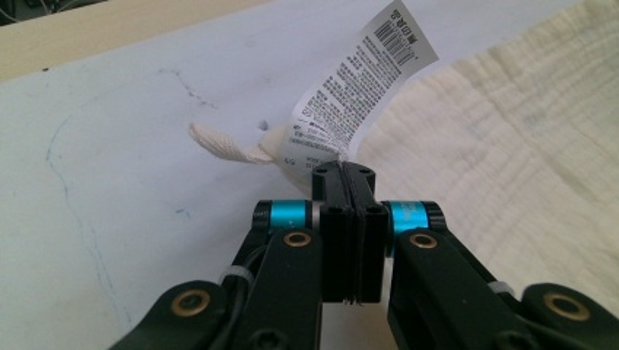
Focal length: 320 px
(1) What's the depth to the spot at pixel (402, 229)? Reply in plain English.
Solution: The scene depth at the spot at pixel (402, 229) is 8.3 cm.
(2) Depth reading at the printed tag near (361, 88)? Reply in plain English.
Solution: In camera coordinates, the printed tag near (361, 88) has a depth of 14.1 cm.
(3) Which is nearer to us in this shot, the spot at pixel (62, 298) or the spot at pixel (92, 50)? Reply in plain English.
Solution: From the camera's viewpoint, the closer of the spot at pixel (62, 298) and the spot at pixel (92, 50) is the spot at pixel (62, 298).
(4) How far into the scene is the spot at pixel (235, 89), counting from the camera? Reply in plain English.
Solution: Along the camera's viewing axis, the spot at pixel (235, 89) is 17.3 cm out.
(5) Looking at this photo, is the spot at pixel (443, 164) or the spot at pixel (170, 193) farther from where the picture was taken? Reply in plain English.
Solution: Of the spot at pixel (443, 164) and the spot at pixel (170, 193), the more distant from the viewpoint is the spot at pixel (443, 164).
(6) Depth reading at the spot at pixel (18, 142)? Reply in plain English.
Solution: The distance between the camera and the spot at pixel (18, 142) comes out to 14.4 cm.
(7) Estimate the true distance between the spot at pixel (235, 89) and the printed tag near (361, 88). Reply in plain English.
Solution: The distance of the spot at pixel (235, 89) from the printed tag near (361, 88) is about 7.2 cm.
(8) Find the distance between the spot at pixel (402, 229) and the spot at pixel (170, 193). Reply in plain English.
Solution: The direct distance between the spot at pixel (402, 229) and the spot at pixel (170, 193) works out to 10.2 cm.
